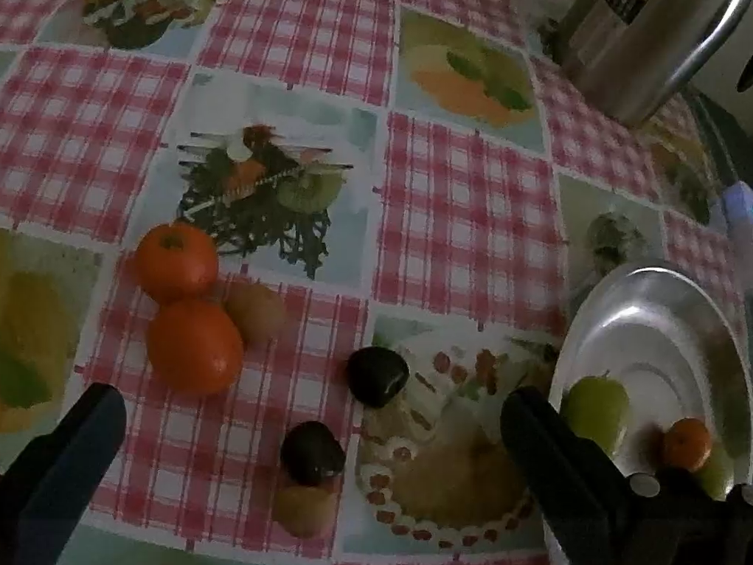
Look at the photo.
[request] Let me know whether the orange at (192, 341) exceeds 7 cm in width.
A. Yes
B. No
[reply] B.
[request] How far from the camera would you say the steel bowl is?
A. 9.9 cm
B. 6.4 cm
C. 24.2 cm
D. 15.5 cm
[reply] C.
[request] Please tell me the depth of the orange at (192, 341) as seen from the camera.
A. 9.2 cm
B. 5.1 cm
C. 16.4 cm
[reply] C.
